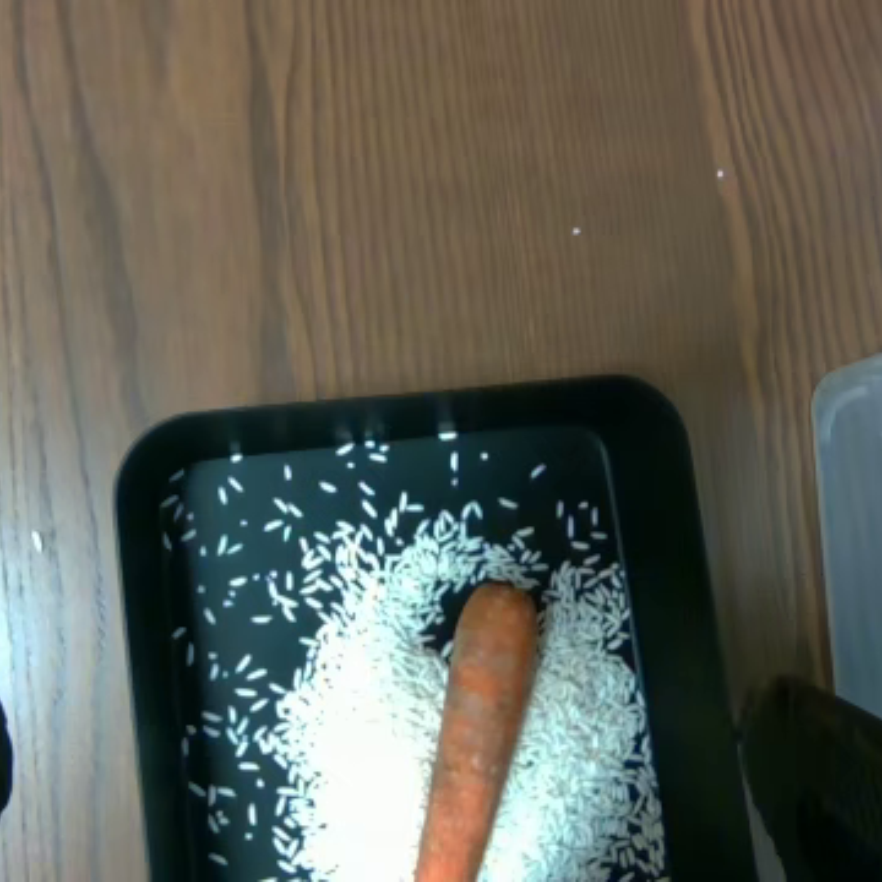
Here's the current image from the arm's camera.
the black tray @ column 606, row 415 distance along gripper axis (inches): 7.8
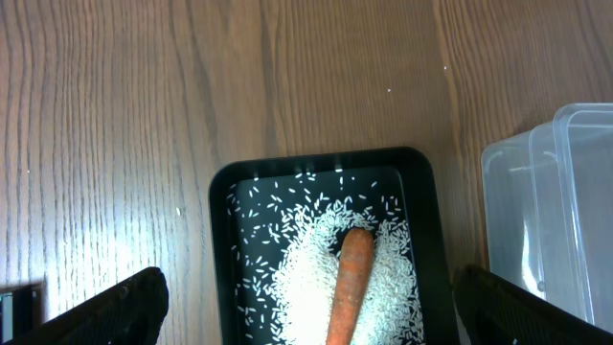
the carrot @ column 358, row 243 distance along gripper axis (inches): 5.5
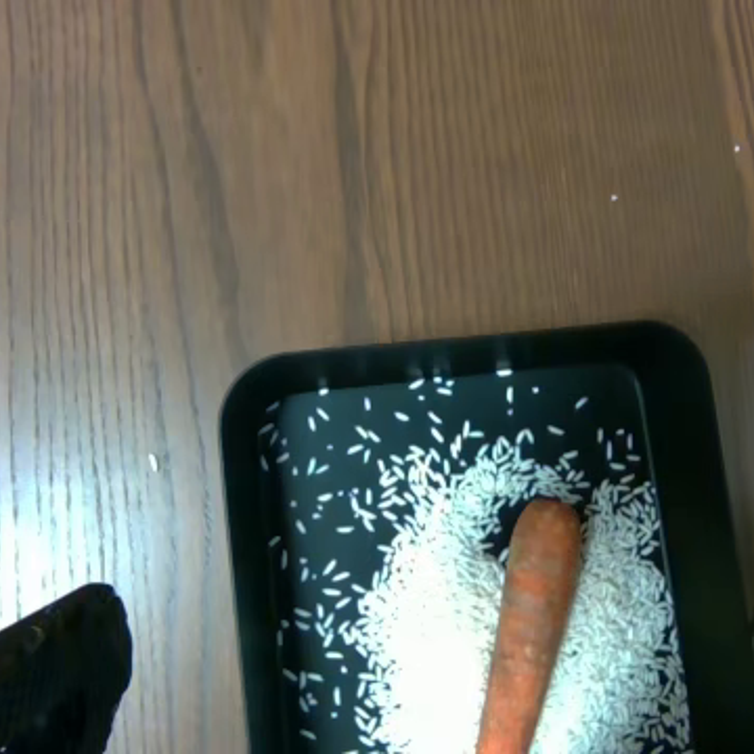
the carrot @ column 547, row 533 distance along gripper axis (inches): 5.5
